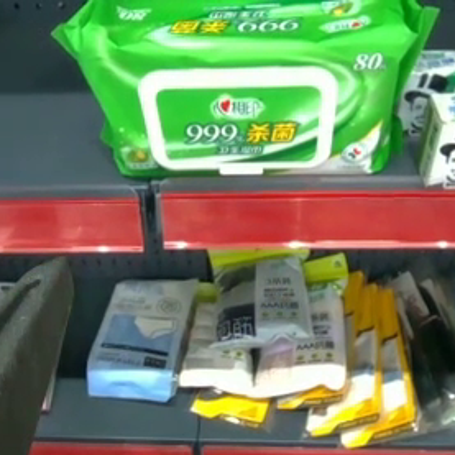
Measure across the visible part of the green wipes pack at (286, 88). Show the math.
Physical size: about 18.3 cm
Edge pixels: (92, 88), (398, 88)
Size in the image = 398 - 92 = 306 px
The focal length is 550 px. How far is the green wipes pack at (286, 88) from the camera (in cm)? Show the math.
Depth = focal length * physical size / size in the image = 550 * 18.3 / 306 = 32.9 cm
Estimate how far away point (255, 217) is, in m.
0.39
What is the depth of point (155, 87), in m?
0.32
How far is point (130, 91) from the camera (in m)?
0.33
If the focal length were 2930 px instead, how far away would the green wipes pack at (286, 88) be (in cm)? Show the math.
Depth = focal length * physical size / size in the image = 2930 * 18.3 / 306 = 175.2 cm
